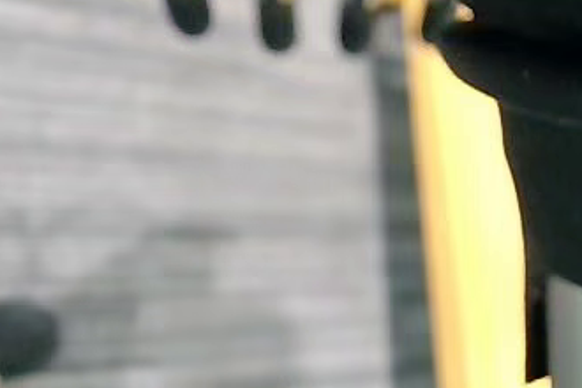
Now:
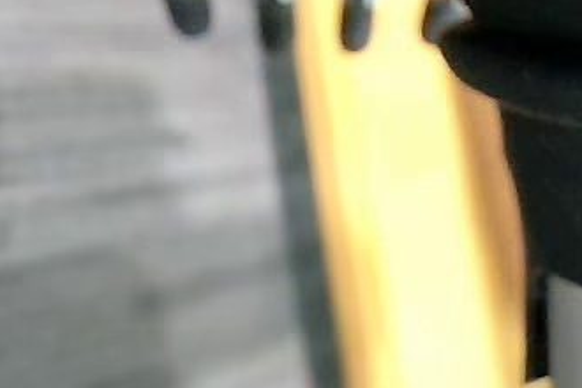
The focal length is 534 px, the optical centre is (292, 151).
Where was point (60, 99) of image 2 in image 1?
[197, 283]
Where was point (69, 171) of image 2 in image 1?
[193, 356]
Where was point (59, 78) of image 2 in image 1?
[199, 263]
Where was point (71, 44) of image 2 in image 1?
[214, 233]
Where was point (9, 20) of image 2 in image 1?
[167, 208]
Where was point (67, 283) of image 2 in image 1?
out of view
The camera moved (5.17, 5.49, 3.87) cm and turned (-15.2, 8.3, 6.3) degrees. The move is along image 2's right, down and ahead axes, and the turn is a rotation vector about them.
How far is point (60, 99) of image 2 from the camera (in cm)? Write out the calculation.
Same point in image 1: (197, 283)
Lens distortion: small
Without the rotation = (197, 283) rotated by (15.2, -8.3, -6.3) degrees = (126, 155)
Parallax in x = 126 − 60 = 66 px
Pixels from centre = 126 − 292 = -166 px
Depth = (focal length × move right − pixels from centre × move ahead) / parallax = (534 × 5.17 − (-166) × 3.87) / 66 = (2760.78 − (-642.42)) / 66 = 3403.2 / 66 = 51.6 cm
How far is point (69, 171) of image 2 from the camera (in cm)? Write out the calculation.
Same point in image 1: (193, 356)
Lens distortion: small
Without the rotation = (193, 356) rotated by (15.2, -8.3, -6.3) degrees = (134, 223)
Parallax in x = 134 − 69 = 65 px
Pixels from centre = 134 − 292 = -158 px
Depth = (focal length × move right − pixels from centre × move ahead) / parallax = (534 × 5.17 − (-158) × 3.87) / 65 = (2760.78 − (-611.46)) / 65 = 3372.24 / 65 = 51.9 cm
